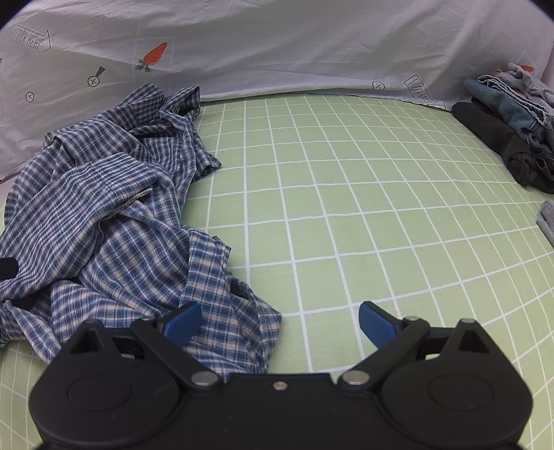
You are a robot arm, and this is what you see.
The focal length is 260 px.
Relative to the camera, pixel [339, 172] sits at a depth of 0.288 metres.
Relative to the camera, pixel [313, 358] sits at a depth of 0.165 metres.
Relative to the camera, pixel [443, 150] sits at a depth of 0.332 metres.
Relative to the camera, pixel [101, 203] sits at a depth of 0.168 metres.
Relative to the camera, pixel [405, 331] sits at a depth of 0.078 metres.
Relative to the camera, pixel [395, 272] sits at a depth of 0.205 metres.
